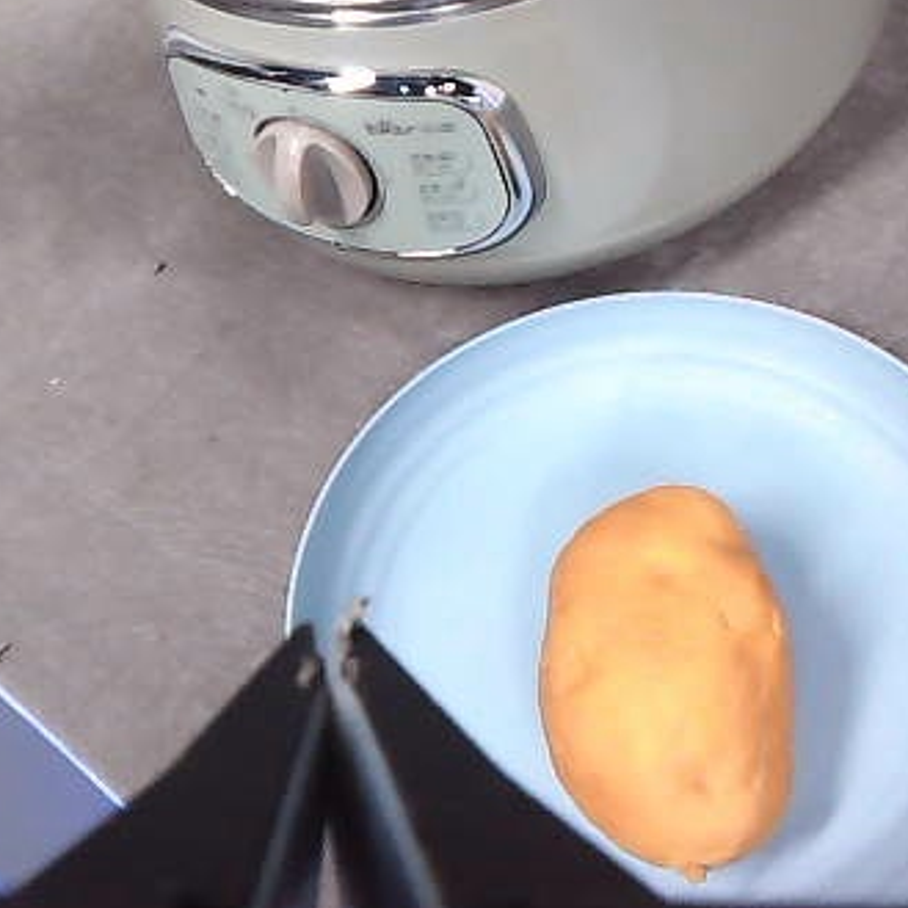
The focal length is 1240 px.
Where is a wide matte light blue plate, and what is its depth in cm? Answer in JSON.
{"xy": [895, 531], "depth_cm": 34.4}
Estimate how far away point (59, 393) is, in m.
0.468
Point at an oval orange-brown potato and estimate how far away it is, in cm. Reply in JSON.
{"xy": [669, 669], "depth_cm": 28.9}
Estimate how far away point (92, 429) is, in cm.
45.5
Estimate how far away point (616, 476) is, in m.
0.378
